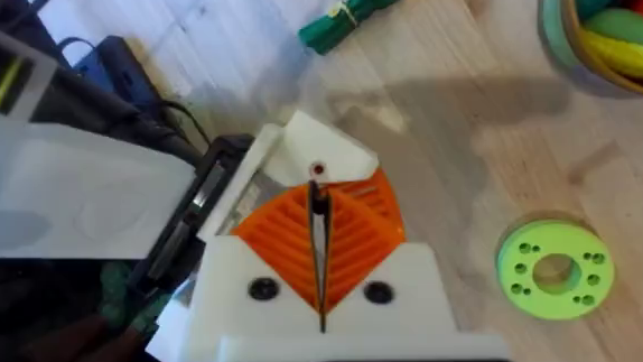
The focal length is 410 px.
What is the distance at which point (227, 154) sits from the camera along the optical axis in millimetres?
212

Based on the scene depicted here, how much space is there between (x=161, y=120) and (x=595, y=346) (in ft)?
1.53

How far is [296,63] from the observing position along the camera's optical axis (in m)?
0.38

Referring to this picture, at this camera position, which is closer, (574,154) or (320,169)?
(320,169)

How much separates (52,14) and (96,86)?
0.878 feet

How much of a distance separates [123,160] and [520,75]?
313 millimetres

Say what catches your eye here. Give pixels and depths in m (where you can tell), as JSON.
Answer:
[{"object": "pin", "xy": [316, 210]}, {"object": "holder", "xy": [316, 165], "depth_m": 0.218}]

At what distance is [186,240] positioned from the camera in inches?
8.72

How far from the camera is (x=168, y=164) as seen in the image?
208mm

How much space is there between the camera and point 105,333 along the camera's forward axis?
132.8 centimetres

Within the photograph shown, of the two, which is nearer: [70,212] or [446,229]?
[70,212]

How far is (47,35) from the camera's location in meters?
0.43

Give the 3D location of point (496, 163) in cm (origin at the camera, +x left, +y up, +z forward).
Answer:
(-15.5, 1.6, 36.4)

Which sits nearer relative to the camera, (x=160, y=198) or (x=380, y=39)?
(x=160, y=198)

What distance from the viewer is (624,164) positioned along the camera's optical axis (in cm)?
34.3

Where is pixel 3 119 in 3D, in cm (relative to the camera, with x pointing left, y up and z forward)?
(11.1, 2.2, 14.1)

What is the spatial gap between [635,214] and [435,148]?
17.4cm

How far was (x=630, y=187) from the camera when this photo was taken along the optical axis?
34.6 cm
